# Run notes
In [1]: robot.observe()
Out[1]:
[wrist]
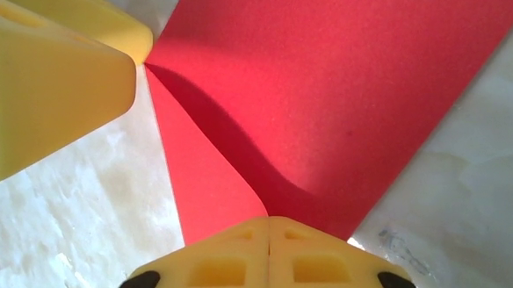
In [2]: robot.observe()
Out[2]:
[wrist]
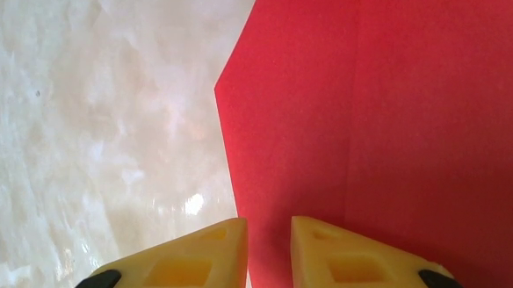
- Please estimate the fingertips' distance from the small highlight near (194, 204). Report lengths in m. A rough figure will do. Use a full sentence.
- Measured from the fingertips, the small highlight near (194, 204) is 0.04m away.
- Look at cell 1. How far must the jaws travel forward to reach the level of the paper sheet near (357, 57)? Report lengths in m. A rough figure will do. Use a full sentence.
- Only counting the approach direction, the paper sheet near (357, 57) is forward of the fingertip plane by 0.03m.
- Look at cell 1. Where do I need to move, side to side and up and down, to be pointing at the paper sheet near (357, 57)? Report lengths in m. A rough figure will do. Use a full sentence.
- Aligning the claw with the paper sheet near (357, 57) in the gripper's own frame takes 0.02m right and 0.04m up.
